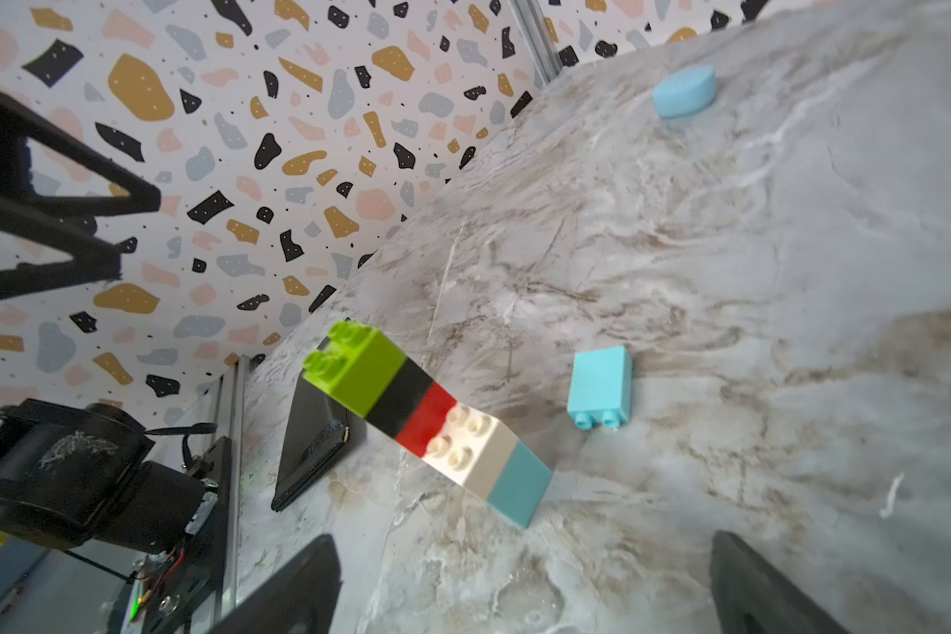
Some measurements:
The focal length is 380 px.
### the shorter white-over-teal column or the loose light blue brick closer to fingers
My pick is the shorter white-over-teal column.

